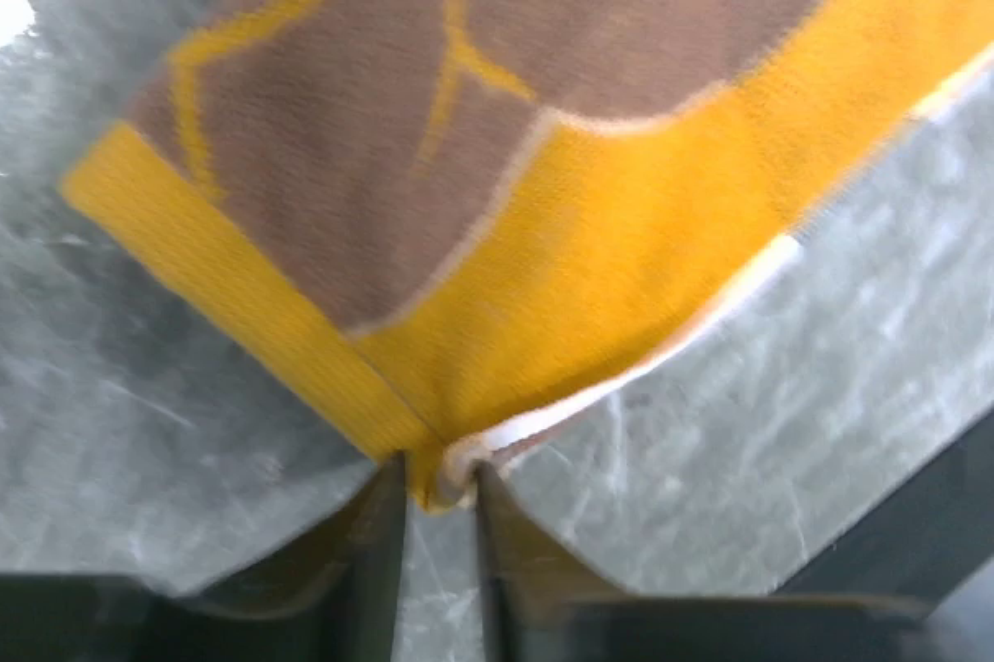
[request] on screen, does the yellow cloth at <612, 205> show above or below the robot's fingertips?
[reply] Above
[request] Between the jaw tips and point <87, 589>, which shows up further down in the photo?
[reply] Point <87, 589>
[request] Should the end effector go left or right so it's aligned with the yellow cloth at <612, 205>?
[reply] Right
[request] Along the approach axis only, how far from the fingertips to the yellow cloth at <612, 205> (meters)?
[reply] 0.046 metres
